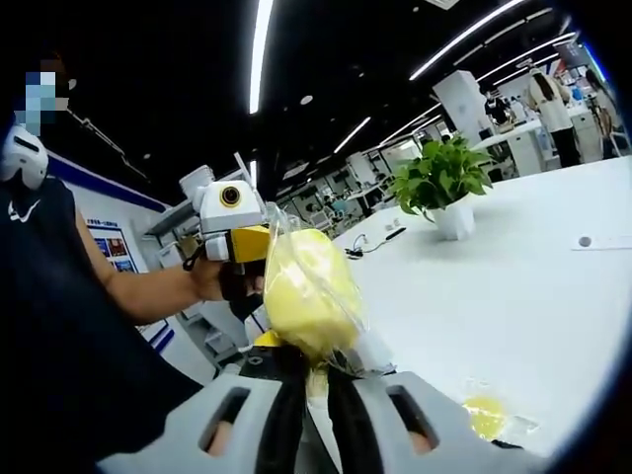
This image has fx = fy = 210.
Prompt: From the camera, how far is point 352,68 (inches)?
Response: 104.4 in

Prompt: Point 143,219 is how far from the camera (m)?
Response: 2.015 m

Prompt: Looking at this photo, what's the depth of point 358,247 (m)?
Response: 1.108 m

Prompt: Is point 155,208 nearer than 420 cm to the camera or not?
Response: yes

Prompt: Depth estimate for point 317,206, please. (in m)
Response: 6.190 m

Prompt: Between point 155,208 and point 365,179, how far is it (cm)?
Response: 546.8 cm

